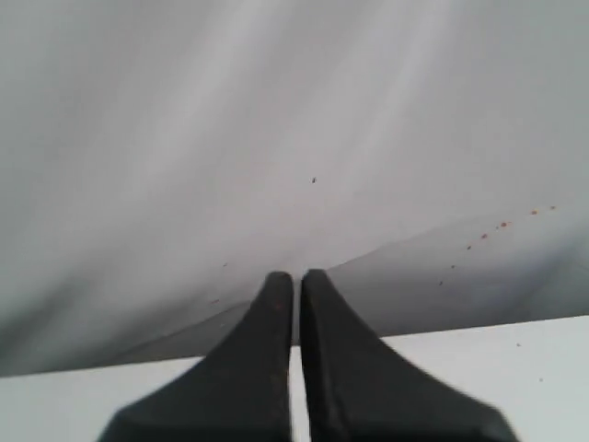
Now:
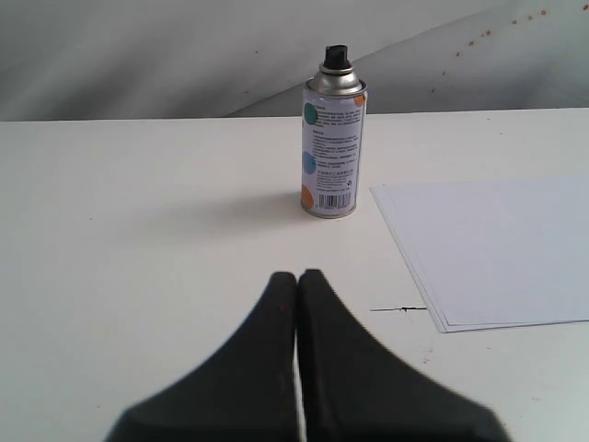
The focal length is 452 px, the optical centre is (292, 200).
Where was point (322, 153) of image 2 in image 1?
out of view
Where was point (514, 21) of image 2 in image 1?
[534, 212]
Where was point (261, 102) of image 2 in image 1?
[233, 312]
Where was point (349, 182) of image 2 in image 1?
out of view
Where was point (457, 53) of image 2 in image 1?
[468, 247]
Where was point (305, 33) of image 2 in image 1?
[284, 241]
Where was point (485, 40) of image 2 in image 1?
[500, 232]
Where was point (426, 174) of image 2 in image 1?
out of view
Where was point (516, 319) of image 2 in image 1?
out of view
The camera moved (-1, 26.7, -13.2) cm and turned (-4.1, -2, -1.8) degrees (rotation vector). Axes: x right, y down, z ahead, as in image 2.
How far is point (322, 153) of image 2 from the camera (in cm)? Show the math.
Same point in image 1: out of view, so can't triangulate
Estimated depth ≈ 43.0 cm
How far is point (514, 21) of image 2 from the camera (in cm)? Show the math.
Same point in image 1: (534, 212)
Lens distortion: small
With the camera's turn undone = (534, 212) rotated by (4.1, 2, 1.8) degrees = (555, 188)
Disparity in y = 188 - 21 = 167 px
Pixels from centre = 188 - 200 = -12 px
Depth = (focal length · move down - pixels from centre · move ahead) / disparity = (452 · 26.7 - (-12) · (-13.2)) / 167 = (12068.4 - 158.4) / 167 = 11910 / 167 = 71.3 cm
